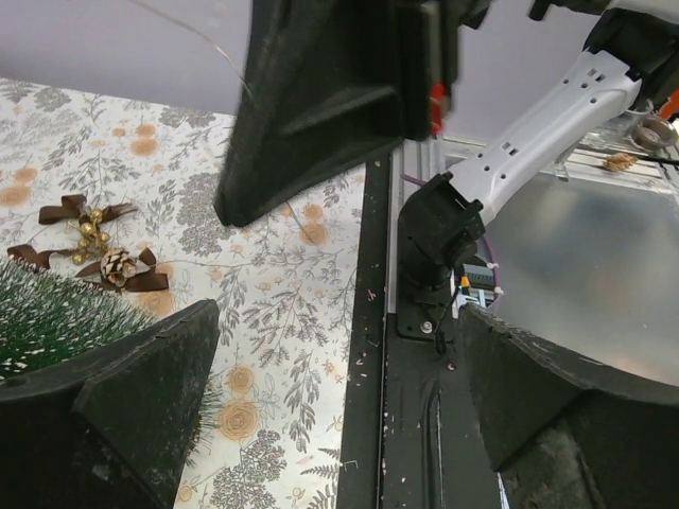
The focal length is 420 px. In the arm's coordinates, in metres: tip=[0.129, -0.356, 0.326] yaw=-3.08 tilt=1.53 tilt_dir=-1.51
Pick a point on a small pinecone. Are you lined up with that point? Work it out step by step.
Small pinecone: pixel (119, 265)
Where the gripper would land if it went straight down: (298, 478)
Error right in the picture ≈ -0.222 m
Error up in the picture ≈ 0.204 m
Picture right, in the arm's axes = (cos(yaw), sin(yaw)) = (cos(-3.08), sin(-3.08)) = (-0.998, -0.062)
Picture up, in the arm's axes = (-sin(yaw), cos(yaw)) = (0.062, -0.998)
Move = error right · picture right + error up · picture up = -0.222 · (-0.998, -0.062) + 0.204 · (0.062, -0.998) = (0.234, -0.190) m
New position = tip + move = (0.129, -0.356) + (0.234, -0.190) = (0.363, -0.546) m
Distance to move = √(0.234² + (-0.190)²) = 0.301 m
Lined up (within 0.02 m)? 0.301 ≥ 0.02, so no
